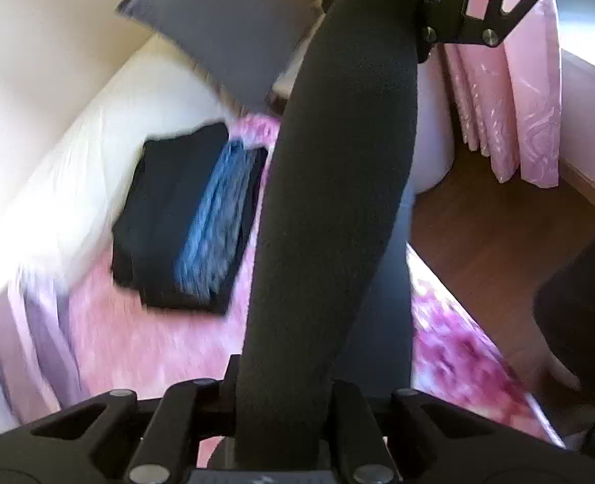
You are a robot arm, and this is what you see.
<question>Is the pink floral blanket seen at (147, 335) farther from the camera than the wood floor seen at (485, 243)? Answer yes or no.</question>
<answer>No</answer>
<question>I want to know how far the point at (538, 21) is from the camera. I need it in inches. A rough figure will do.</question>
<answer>21</answer>
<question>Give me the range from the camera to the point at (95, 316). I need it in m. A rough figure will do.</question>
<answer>0.82</answer>
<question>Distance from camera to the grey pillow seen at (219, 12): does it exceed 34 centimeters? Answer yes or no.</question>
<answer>Yes</answer>
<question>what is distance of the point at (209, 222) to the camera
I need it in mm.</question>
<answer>645</answer>
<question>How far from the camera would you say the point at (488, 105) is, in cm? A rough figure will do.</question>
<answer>86</answer>
